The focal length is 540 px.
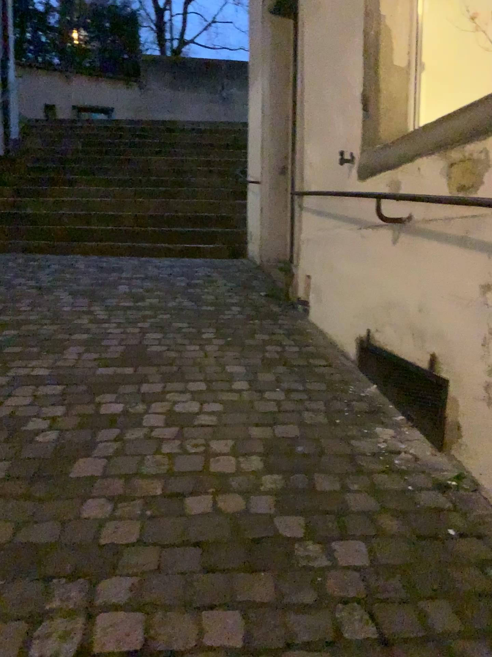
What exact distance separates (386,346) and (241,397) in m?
0.65

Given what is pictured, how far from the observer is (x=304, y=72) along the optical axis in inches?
129

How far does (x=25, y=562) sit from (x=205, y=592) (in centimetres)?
43

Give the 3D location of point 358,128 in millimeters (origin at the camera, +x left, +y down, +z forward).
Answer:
(-581, -983, 2773)

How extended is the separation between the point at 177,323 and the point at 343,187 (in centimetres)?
124

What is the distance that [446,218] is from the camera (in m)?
1.81

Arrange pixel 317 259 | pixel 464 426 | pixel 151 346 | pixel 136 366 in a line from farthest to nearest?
1. pixel 317 259
2. pixel 151 346
3. pixel 136 366
4. pixel 464 426

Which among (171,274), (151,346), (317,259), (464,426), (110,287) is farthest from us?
(171,274)

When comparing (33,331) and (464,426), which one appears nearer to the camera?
(464,426)

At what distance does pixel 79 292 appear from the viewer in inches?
157

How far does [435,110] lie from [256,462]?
194 cm

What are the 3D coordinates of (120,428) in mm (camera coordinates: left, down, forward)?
(439, 377, 1914)

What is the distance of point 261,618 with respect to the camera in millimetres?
1112

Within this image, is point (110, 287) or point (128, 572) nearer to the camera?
point (128, 572)

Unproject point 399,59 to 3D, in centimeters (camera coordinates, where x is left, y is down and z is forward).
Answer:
(-71, -119, 248)

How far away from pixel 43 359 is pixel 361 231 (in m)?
1.63

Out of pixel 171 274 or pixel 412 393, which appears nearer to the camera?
pixel 412 393

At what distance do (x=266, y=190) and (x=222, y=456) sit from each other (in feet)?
11.9

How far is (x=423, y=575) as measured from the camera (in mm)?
1239

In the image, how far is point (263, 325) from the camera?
10.7 feet

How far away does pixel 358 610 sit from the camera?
113 centimetres

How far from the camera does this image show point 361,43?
8.39 feet

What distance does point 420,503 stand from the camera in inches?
60.2
